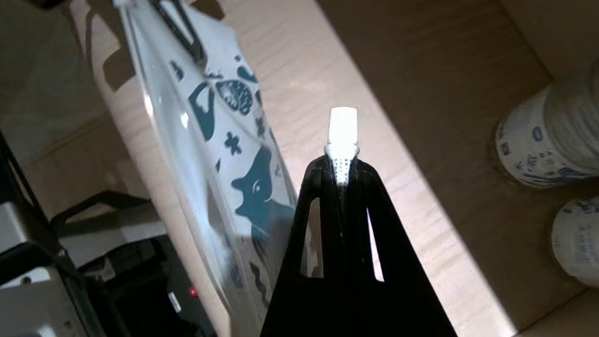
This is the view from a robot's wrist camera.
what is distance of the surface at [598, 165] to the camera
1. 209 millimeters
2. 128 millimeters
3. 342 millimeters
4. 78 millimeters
1
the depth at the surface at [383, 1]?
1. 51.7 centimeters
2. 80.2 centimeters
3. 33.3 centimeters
3
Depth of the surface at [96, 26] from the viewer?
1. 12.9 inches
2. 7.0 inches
1
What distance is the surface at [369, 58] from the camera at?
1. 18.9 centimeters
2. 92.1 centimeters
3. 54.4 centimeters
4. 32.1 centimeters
4
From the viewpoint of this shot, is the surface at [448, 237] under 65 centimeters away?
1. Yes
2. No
1
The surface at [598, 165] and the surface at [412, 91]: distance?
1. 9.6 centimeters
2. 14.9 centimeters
2
